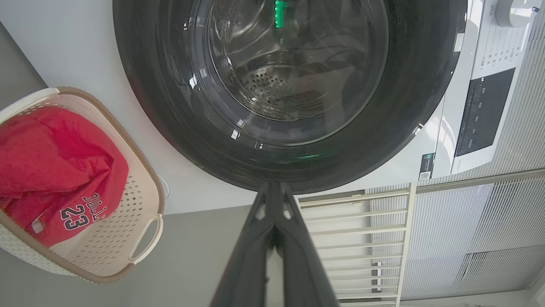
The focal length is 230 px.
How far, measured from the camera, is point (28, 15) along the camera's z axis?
0.336 m

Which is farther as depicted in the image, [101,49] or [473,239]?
[473,239]

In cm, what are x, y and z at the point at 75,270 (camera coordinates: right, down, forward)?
(-25.9, 15.4, 29.5)

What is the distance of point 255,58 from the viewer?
384 mm

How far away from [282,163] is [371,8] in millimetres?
275

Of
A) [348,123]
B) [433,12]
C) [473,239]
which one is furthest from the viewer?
[473,239]

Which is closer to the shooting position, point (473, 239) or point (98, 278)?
point (98, 278)

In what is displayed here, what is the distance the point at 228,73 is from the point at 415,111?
306 mm

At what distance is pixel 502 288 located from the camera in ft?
5.953

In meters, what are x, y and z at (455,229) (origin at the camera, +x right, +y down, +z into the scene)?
(1.289, 0.536, 1.579)

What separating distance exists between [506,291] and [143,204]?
2804mm

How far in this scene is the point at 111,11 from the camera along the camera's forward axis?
32.6cm

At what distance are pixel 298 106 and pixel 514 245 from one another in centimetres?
219.2

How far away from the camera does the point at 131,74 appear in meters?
0.345

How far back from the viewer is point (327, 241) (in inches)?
72.34

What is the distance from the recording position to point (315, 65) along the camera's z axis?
0.368 m

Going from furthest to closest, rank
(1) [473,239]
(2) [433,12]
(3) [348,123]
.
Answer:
(1) [473,239]
(3) [348,123]
(2) [433,12]

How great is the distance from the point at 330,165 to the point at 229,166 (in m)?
0.184

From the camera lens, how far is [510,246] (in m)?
1.579

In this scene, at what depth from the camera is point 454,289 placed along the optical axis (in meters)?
1.913

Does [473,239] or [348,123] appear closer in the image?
[348,123]

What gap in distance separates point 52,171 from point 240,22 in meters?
0.335

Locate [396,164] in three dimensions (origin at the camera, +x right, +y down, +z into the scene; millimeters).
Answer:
(242, 23, 444)
